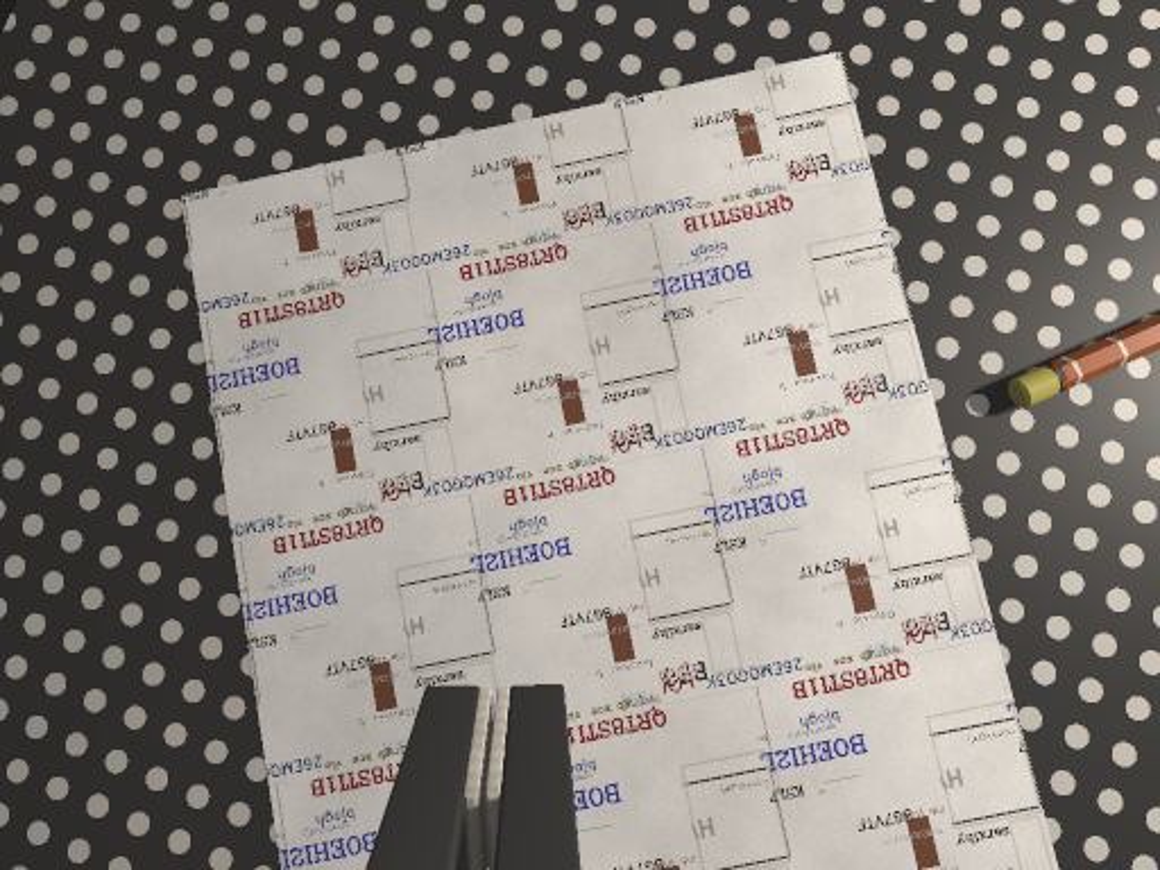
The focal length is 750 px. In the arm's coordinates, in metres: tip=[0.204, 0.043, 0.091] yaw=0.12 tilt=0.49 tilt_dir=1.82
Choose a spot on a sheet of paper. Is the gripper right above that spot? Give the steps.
Sheet of paper: pixel (612, 485)
Where the gripper would land: (551, 634)
Gap right in the picture ~ 0.018 m
Gap up in the picture ~ 0.042 m
Picture right, in the arm's axes = (cos(yaw), sin(yaw)) = (cos(0.12), sin(0.12)) = (0.993, 0.120)
Picture up, in the arm's axes = (-sin(yaw), cos(yaw)) = (-0.120, 0.993)
Move = gap right * picture right + gap up * picture up = 0.018 * (0.993, 0.120) + 0.042 * (-0.120, 0.993) = (0.013, 0.044) m
Target = tip + move = (0.204, 0.043) + (0.013, 0.044) = (0.217, 0.087) m
Distance to move = sqrt(0.013**2 + 0.044**2) = 0.046 m
Lined up (within 0.02 m)? 0.046 >= 0.02, so no
